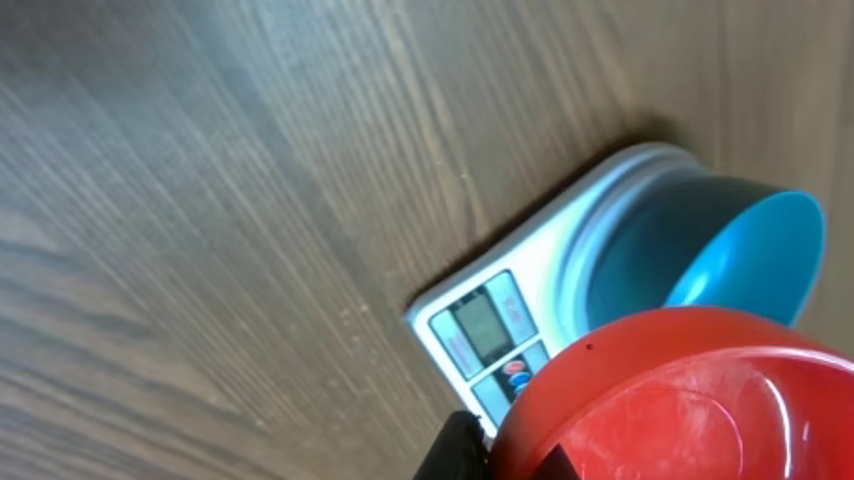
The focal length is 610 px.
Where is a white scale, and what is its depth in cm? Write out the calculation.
Location: (499, 315)
Edges: (447, 377), (655, 144)
Size in the image = √((655 - 447)² + (377 - 144)²) = 312 px
True size ≈ 19.0 cm
Depth = focal length × true size / size in the image = 610 × 19.0 / 312 = 37.1 cm
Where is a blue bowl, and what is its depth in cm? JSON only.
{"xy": [674, 263], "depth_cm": 30.4}
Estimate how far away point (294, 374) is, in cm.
31.2
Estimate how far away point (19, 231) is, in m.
0.212
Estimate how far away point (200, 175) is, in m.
0.240
